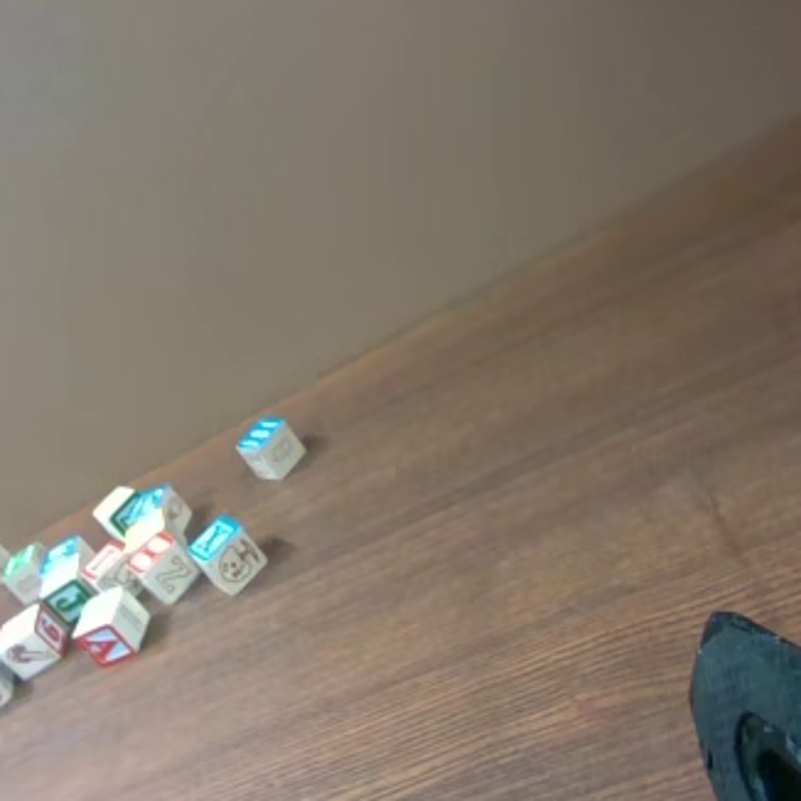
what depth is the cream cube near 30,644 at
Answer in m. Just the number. 0.513
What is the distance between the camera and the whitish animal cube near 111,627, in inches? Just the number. 18.3
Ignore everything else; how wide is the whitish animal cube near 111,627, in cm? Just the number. 3.9
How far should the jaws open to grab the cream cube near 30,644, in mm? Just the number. 42
